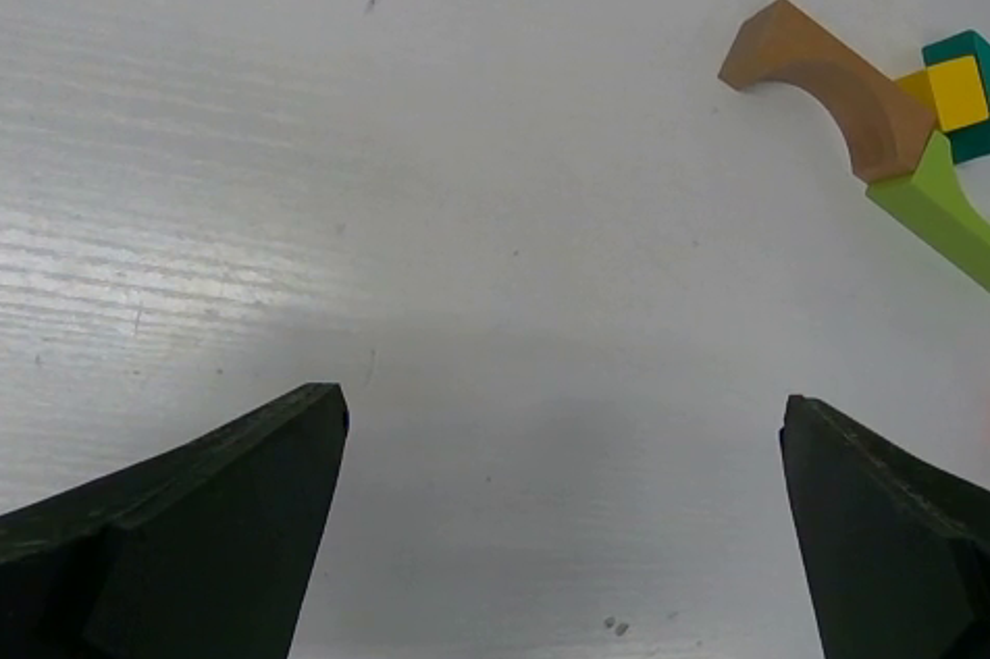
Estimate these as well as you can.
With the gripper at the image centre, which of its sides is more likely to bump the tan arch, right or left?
right
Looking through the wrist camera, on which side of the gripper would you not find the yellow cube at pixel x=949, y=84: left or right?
left
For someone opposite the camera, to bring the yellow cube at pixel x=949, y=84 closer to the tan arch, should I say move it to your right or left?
right
